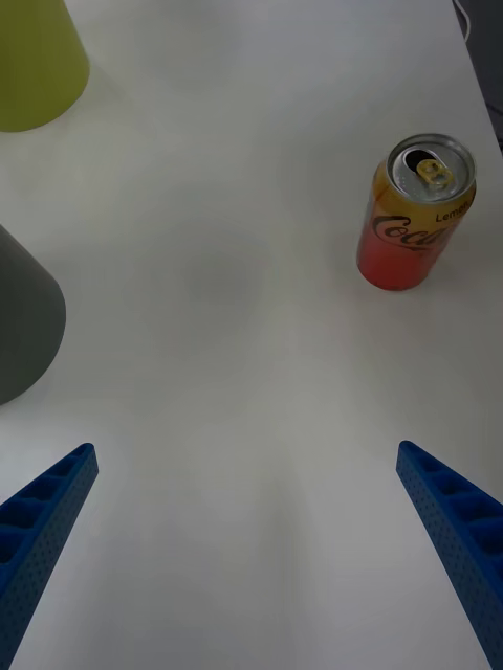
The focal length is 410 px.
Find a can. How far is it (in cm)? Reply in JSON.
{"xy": [417, 216], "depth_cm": 25.9}
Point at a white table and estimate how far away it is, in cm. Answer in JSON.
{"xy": [241, 344], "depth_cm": 36.6}
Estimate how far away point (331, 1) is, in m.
0.489
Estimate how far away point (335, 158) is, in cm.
41.6
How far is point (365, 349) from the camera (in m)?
0.348
